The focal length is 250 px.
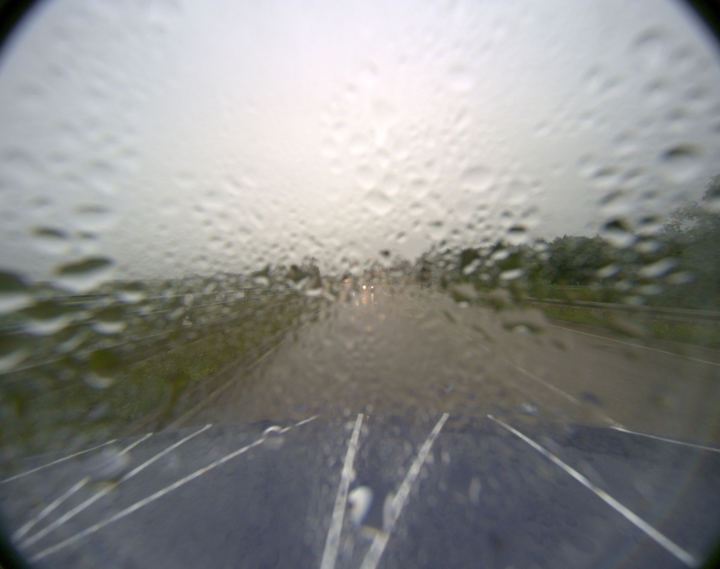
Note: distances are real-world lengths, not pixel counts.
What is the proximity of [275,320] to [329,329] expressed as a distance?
97.5 inches

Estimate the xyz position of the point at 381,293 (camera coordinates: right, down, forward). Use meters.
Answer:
(2.77, 0.82, 34.37)

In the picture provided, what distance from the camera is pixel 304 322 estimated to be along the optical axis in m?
10.8

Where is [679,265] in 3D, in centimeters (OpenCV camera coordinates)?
(1098, -76, 873)

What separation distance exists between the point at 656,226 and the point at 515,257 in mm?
79512

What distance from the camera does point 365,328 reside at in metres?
9.13

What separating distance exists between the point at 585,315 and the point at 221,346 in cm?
1255

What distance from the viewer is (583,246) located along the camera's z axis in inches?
2921

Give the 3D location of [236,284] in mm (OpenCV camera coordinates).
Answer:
(-34842, -827, 70734)

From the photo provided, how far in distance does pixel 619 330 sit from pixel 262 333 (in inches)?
413

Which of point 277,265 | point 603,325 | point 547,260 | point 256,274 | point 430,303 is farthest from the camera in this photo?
point 547,260

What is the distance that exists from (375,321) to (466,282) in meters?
41.1

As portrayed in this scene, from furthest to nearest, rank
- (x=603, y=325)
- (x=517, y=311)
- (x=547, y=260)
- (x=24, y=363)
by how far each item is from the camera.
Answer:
(x=547, y=260) > (x=517, y=311) > (x=603, y=325) > (x=24, y=363)

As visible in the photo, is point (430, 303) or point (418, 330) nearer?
point (418, 330)

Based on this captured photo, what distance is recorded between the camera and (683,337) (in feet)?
19.3

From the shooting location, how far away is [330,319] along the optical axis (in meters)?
11.5

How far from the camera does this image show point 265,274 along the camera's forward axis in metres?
48.3

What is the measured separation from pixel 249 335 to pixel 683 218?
49.4 ft

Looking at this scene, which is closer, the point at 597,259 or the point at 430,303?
the point at 430,303

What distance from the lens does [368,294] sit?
41572 millimetres

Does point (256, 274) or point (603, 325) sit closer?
point (603, 325)

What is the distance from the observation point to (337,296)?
26.1m

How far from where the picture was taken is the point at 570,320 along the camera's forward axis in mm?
9382
